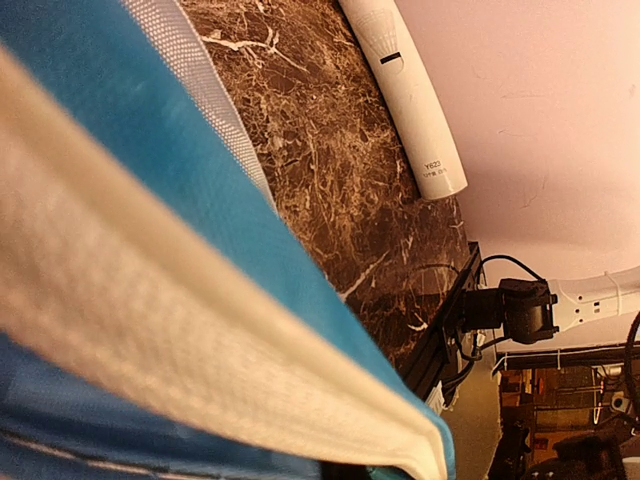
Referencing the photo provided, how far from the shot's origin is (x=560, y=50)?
1.438 feet

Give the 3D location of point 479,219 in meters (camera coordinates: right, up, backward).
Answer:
(0.343, 0.045, -0.644)

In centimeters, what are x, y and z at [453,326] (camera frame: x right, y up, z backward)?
(19.9, -12.0, -44.5)

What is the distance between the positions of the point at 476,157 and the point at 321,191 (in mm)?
471

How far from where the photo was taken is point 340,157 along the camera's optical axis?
0.31 m

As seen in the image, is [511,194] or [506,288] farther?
[511,194]

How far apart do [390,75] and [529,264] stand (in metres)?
0.50

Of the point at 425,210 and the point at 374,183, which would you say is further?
the point at 425,210

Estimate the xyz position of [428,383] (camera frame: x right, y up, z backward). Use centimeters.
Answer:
(14.6, -17.8, -38.8)

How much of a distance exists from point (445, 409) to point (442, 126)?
381 mm

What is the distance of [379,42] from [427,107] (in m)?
0.10

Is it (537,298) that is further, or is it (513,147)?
(513,147)

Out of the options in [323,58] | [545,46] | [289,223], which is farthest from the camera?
[545,46]

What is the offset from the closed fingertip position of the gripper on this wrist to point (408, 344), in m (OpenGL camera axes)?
(0.105, -0.060, -0.267)

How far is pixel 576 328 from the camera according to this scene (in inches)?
22.29

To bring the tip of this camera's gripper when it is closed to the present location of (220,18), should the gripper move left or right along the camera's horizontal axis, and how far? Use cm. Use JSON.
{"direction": "left", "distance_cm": 7.2}

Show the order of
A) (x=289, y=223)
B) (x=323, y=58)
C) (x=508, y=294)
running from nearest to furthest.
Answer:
(x=289, y=223)
(x=323, y=58)
(x=508, y=294)

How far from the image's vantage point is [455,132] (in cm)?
61.4

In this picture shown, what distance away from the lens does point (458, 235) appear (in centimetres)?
55.8

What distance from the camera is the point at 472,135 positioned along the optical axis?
597 millimetres

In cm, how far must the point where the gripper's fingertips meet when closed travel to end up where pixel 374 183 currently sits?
28.8

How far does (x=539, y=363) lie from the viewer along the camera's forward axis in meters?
0.62

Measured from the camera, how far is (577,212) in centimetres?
52.5

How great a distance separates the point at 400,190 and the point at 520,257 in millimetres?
406

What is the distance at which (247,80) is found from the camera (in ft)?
0.77

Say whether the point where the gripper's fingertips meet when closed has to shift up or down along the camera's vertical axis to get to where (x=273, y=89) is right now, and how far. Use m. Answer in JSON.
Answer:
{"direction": "up", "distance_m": 0.174}

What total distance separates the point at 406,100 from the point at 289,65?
0.17 meters
